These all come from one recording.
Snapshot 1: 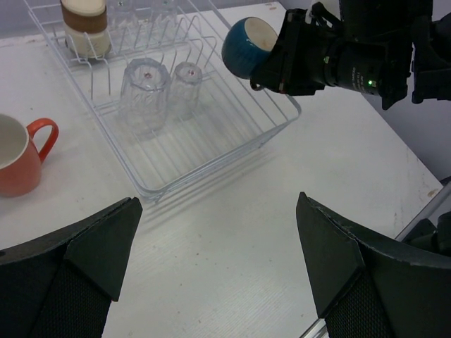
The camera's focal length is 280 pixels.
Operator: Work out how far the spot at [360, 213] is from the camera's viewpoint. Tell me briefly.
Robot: 558 millimeters.
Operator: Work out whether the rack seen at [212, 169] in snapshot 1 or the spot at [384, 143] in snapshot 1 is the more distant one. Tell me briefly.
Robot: The spot at [384, 143] in snapshot 1.
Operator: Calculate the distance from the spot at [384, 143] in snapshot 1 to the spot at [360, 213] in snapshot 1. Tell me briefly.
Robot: About 232 millimeters apart.
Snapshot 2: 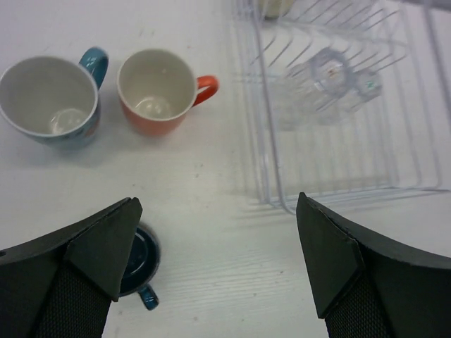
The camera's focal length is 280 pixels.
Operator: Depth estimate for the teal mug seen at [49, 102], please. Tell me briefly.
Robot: Maybe 279 millimeters.
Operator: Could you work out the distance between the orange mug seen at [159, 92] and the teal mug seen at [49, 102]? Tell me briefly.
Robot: Looks like 119 millimeters.
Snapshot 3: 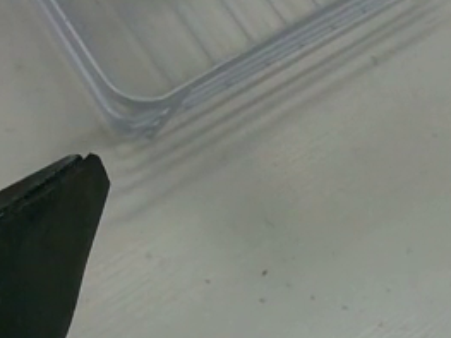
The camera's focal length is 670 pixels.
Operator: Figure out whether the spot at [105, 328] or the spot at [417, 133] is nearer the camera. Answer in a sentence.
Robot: It's the spot at [105, 328].
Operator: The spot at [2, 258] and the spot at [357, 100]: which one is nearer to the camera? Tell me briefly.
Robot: The spot at [2, 258], I think.
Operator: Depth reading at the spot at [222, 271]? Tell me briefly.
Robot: Around 394 millimeters.
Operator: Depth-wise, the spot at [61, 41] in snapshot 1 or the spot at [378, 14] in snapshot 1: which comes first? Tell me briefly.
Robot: Looks like the spot at [378, 14] in snapshot 1.
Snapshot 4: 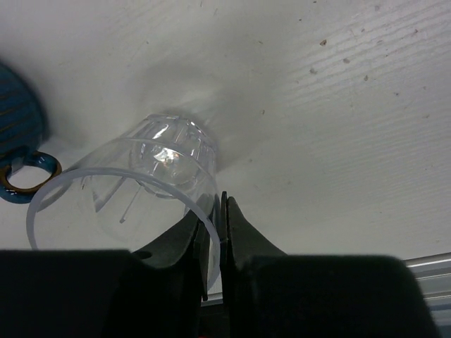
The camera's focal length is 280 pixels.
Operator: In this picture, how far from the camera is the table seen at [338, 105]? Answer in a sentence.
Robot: The table seen at [338, 105] sits about 161 millimeters away.
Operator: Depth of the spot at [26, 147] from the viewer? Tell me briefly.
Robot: Looks like 170 millimeters.
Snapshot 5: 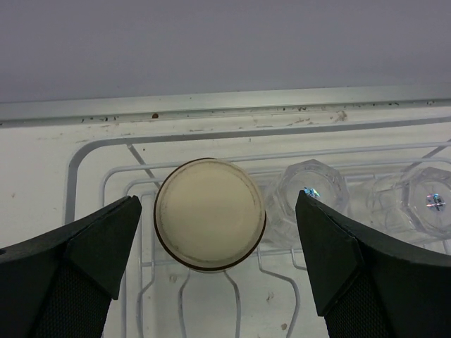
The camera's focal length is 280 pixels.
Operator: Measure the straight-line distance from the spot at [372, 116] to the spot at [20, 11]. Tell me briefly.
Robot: About 325 millimeters apart.
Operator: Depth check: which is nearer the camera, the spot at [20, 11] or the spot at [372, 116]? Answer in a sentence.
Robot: That would be the spot at [20, 11].
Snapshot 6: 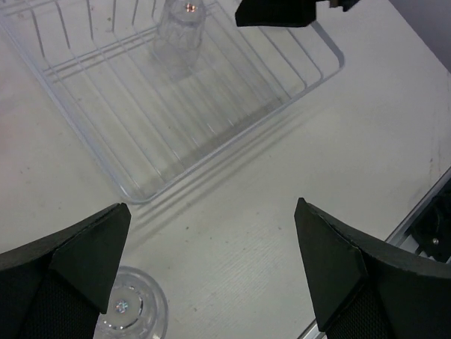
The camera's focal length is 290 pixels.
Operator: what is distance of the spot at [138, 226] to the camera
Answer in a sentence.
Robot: That's 336 millimeters.
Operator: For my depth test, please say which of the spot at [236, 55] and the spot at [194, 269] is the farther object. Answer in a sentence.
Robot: The spot at [236, 55] is deeper.
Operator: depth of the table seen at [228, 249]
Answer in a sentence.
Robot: The depth is 358 millimeters.
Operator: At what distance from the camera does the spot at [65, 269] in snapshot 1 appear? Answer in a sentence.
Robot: It's 85 millimeters away.
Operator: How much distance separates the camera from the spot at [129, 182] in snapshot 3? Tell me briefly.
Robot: About 401 millimeters from the camera.
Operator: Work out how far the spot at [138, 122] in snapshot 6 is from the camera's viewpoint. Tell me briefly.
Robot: 375 millimeters from the camera.
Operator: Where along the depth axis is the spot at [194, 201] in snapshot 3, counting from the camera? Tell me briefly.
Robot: Close to 404 millimeters.
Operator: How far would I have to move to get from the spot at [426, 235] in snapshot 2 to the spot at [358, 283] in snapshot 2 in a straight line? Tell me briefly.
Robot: About 528 millimeters, straight-line.
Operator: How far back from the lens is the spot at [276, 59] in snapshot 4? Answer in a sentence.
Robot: Its depth is about 151 millimeters.
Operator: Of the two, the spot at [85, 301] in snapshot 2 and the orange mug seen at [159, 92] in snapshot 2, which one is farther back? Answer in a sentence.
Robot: My answer is the orange mug seen at [159, 92] in snapshot 2.
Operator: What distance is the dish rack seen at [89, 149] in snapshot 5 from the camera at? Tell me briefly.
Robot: About 280 millimeters from the camera.
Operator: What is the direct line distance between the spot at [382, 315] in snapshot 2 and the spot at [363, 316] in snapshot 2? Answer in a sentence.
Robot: I get 10 millimeters.
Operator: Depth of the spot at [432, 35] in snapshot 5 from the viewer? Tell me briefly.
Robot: Roughly 244 millimeters from the viewpoint.
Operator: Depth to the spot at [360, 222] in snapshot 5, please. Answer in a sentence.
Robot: I'd estimate 266 millimeters.
